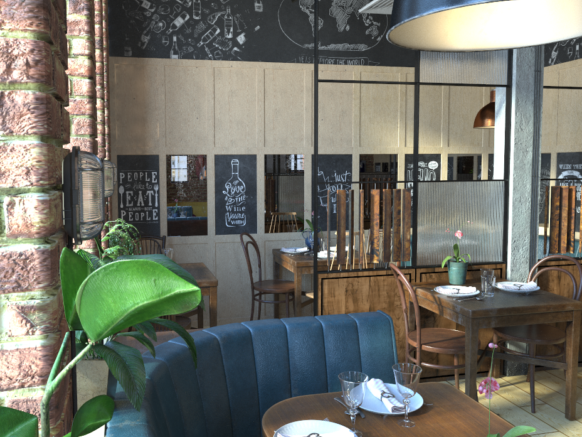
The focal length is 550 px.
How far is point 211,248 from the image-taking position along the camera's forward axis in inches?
207

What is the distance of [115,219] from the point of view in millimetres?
4958

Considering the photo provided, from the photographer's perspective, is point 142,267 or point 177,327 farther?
point 177,327

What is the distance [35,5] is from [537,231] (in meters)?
4.06

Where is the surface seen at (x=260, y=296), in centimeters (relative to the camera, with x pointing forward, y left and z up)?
(525, 29, -74)

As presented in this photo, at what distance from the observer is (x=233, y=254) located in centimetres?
533

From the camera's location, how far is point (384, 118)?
18.6 feet

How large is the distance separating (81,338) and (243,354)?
0.96 meters

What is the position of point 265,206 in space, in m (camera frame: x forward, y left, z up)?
(5.38, 0.25, 0.11)

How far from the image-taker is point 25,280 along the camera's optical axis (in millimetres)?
687

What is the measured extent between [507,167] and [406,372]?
8.37 ft

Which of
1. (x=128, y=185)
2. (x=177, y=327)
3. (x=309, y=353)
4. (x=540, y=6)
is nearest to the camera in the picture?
(x=540, y=6)

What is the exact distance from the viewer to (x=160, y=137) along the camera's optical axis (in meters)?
5.01

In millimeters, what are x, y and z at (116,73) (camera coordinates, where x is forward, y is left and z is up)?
(4848, 1577, 1304)

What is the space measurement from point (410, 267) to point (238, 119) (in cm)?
227

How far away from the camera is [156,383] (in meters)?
1.91

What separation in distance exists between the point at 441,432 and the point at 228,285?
3.63 m

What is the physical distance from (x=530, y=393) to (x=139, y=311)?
4.05 m

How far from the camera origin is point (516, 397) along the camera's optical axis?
3805 mm

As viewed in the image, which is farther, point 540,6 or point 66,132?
point 540,6

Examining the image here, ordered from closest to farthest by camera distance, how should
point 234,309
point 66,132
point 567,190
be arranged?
point 66,132
point 567,190
point 234,309

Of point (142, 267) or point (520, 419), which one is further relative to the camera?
point (520, 419)

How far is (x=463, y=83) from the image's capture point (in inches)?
153
